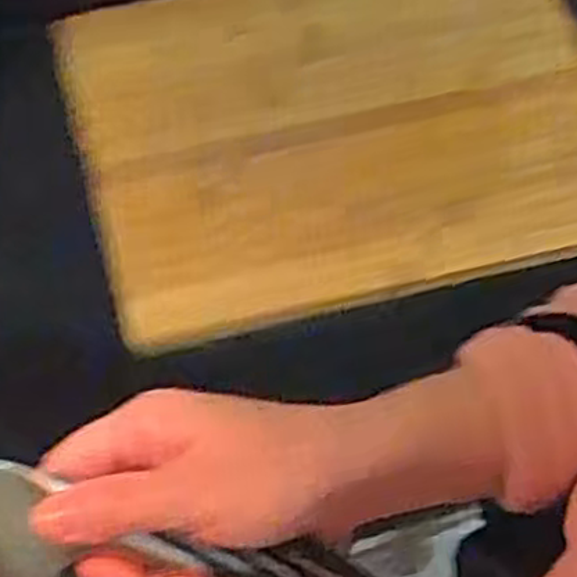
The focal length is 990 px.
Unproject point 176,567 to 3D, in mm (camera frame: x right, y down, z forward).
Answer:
(-39, 99, 342)

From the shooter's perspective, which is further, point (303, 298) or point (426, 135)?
point (426, 135)

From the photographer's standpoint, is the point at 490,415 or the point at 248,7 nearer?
the point at 490,415

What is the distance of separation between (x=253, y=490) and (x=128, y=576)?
57 millimetres

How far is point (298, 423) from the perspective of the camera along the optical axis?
35.8cm

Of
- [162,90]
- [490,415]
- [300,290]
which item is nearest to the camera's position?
[490,415]

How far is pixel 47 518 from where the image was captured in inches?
12.87

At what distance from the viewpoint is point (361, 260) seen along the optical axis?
0.721 metres

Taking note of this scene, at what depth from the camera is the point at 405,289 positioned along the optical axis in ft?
2.378

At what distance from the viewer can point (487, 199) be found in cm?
75.3

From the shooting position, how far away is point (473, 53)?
81.9 cm

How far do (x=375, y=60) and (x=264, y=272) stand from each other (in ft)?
0.710

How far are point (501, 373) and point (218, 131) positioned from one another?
1.406ft

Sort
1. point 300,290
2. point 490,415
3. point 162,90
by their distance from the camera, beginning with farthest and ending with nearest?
point 162,90 > point 300,290 > point 490,415

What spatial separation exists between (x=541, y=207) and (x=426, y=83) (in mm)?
139

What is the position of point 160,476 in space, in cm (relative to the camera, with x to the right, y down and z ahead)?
(-4.4, 6.5, 33.4)

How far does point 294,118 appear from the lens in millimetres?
781

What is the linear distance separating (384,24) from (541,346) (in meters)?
0.487

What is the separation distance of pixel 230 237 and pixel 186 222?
0.114 ft

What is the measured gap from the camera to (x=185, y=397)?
1.173 feet

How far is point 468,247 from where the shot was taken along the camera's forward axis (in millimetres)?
735

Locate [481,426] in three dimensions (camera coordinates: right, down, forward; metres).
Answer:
(0.073, 0.052, 0.376)

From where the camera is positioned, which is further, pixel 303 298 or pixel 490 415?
pixel 303 298
